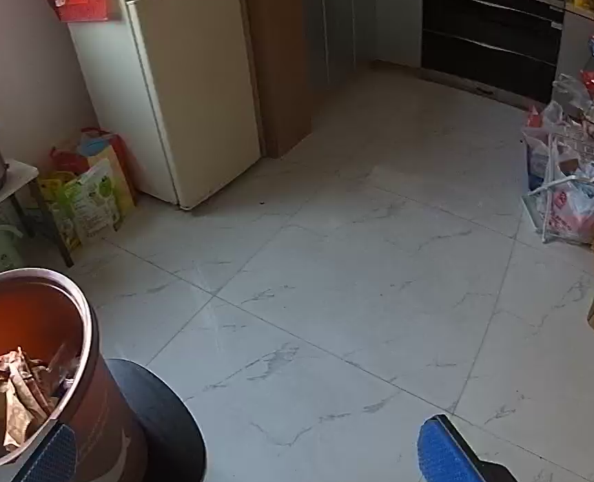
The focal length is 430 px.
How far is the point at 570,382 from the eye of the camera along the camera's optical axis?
1.016 m

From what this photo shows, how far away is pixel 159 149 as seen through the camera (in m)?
1.464

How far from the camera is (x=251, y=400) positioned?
1.033 meters

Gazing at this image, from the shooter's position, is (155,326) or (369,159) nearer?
(155,326)

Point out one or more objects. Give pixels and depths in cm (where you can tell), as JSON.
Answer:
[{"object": "bin", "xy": [81, 323]}, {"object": "black round stool", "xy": [171, 440], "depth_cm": 53.5}]

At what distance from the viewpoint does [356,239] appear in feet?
4.886

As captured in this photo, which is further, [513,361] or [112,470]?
[513,361]

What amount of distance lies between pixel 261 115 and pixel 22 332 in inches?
59.22

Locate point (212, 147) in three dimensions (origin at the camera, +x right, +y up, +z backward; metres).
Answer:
(-0.317, 0.365, -1.594)

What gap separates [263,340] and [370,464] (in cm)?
46.4

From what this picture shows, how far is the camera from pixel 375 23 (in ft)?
8.646

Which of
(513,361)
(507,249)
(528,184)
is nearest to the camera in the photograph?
(513,361)

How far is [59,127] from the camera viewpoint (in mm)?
1571

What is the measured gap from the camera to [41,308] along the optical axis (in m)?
0.434

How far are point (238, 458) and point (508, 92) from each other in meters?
2.612

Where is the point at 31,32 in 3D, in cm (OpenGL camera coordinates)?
(-99.7, 87.4, -129.3)

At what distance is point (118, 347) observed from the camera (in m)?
1.165

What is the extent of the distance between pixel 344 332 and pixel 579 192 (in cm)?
103.9
